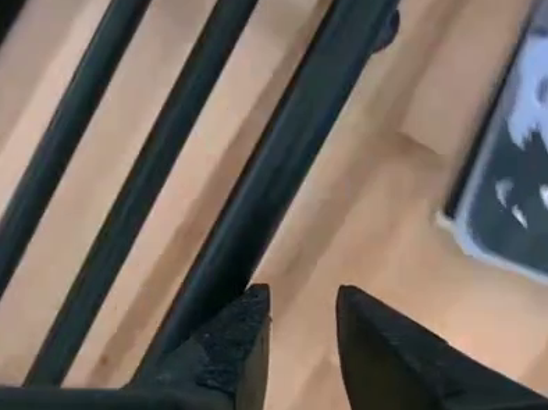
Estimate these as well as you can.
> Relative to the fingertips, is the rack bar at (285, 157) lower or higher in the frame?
higher
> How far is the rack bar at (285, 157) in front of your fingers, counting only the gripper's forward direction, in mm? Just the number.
7
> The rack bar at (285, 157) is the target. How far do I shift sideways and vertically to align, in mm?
left: 3 / up: 36
